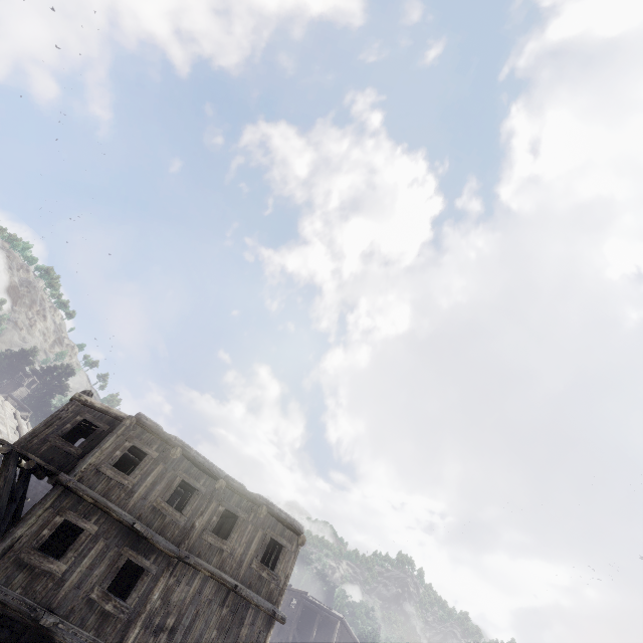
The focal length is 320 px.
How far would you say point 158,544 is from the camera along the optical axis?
11.2 m

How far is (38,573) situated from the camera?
31.1 feet

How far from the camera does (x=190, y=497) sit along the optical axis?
12.6 m

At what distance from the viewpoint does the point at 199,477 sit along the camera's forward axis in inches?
515

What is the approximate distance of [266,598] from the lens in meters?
12.5

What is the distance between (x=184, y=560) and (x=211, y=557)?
1014 millimetres

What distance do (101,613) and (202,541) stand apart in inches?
128

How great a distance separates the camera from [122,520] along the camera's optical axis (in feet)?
36.1

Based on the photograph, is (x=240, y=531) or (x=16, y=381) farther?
(x=16, y=381)

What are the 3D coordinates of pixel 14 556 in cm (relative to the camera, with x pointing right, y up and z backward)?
(-896, -685, -938)

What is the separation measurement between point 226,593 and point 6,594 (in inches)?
254

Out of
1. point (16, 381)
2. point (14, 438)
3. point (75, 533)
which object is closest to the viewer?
point (75, 533)

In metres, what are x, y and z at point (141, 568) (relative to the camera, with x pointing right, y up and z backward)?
(-7.86, -10.75, -14.02)

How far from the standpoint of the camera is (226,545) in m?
12.4

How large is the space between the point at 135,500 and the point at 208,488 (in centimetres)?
262

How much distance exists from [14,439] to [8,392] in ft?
170

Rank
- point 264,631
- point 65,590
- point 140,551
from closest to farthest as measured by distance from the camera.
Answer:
point 65,590 → point 140,551 → point 264,631

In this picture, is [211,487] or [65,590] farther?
[211,487]

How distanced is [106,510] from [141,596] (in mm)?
2934

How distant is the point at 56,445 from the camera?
41.5 ft

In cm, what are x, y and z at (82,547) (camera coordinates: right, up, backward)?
(-762, -721, -1027)

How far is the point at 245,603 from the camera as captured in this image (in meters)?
12.0
